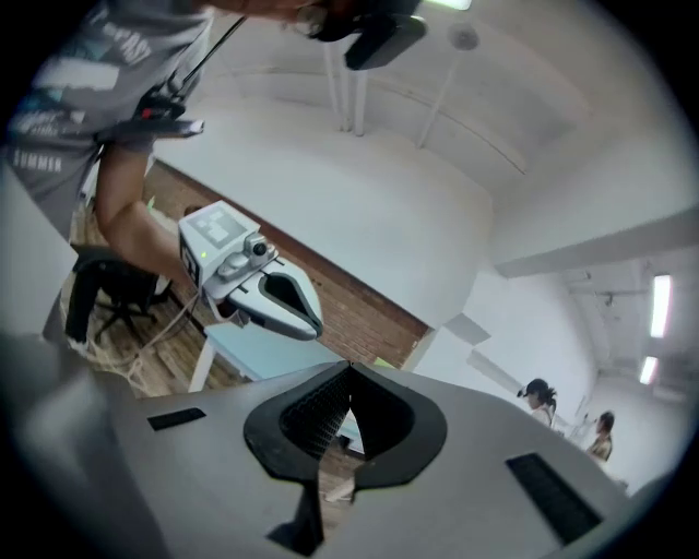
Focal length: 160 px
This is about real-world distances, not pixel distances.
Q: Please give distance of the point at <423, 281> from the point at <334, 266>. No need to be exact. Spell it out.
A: Seventy-eight centimetres.
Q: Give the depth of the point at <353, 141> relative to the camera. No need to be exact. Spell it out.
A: One hundred forty-four centimetres.
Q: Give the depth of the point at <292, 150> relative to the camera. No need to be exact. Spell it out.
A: One hundred forty-four centimetres.
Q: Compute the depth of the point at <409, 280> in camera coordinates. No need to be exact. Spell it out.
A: One hundred thirty-three centimetres.
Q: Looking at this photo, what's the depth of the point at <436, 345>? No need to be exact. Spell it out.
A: One hundred twenty-four centimetres.
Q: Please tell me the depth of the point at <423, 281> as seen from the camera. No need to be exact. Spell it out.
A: One hundred thirty-two centimetres.
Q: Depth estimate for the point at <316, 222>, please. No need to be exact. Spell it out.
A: One hundred thirty-seven centimetres.
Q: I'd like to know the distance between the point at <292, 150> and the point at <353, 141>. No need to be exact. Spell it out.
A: Sixty-six centimetres.
